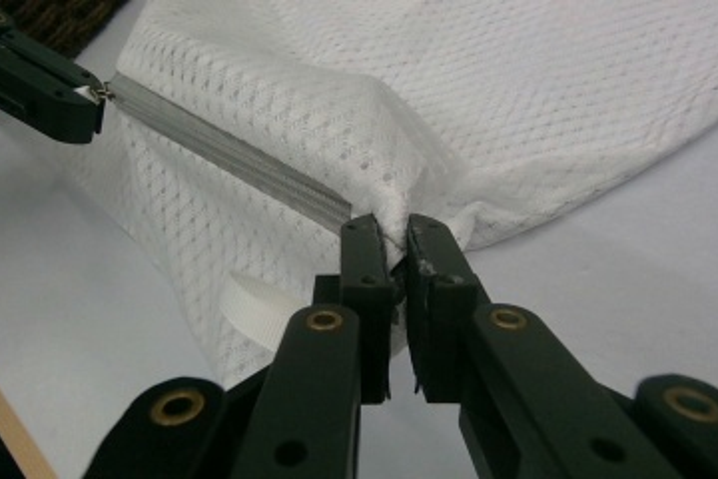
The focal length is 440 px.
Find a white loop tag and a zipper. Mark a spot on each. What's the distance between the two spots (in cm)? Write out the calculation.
White loop tag: at (258, 304), depth: about 15.0 cm
Zipper: at (234, 154), depth: about 15.5 cm
Offset across the image: about 5.4 cm
Depth offset = 15.5 - 15.0 = 0.5 cm
Total distance = sqrt(offset across the image^2 + depth offset^2) = sqrt(5.4^2 + 0.5^2) = 5.4 cm
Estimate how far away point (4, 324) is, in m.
0.239
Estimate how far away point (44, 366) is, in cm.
22.0
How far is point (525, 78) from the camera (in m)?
0.202
